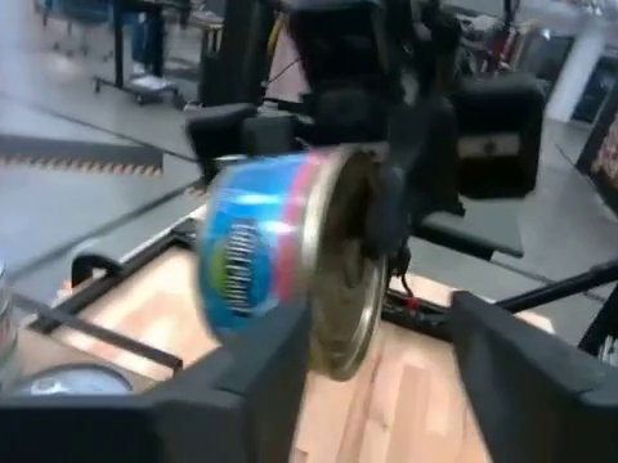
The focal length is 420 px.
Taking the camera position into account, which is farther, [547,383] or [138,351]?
[138,351]

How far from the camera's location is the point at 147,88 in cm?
433.6

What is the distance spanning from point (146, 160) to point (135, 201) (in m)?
0.658

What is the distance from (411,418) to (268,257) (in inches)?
19.29

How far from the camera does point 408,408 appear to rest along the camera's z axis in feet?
1.779

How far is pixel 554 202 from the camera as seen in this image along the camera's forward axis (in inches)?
161.90

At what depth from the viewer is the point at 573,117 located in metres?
4.968

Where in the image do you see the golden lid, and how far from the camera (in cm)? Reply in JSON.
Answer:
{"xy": [346, 296], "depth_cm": 14.9}

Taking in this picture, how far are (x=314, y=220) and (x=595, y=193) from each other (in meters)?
5.518

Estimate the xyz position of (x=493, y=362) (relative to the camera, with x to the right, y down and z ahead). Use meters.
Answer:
(0.036, 0.025, 0.078)

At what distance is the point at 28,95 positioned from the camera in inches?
149.98

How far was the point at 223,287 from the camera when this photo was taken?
130 mm

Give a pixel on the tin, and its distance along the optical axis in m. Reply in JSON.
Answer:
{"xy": [276, 257], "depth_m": 0.123}

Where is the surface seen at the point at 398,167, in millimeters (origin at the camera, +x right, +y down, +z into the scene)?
(38, -27, 174)

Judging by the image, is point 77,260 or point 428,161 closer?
point 428,161

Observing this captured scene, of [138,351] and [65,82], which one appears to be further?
[65,82]

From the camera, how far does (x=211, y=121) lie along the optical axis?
0.755 feet

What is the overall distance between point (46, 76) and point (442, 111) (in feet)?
16.962

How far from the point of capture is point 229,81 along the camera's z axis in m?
3.716
